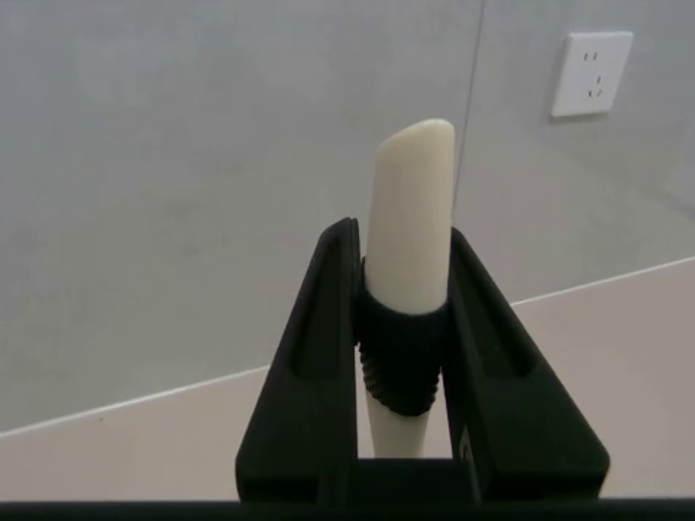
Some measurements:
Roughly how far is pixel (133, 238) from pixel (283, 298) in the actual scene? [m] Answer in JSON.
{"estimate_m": 0.160}

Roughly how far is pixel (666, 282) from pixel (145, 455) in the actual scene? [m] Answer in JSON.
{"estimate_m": 0.766}

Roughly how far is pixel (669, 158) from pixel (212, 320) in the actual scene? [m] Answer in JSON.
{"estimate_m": 0.620}

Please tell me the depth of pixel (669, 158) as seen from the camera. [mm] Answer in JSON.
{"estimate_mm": 622}

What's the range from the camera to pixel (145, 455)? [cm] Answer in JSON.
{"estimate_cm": 46.9}

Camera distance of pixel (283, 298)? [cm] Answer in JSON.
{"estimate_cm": 50.8}

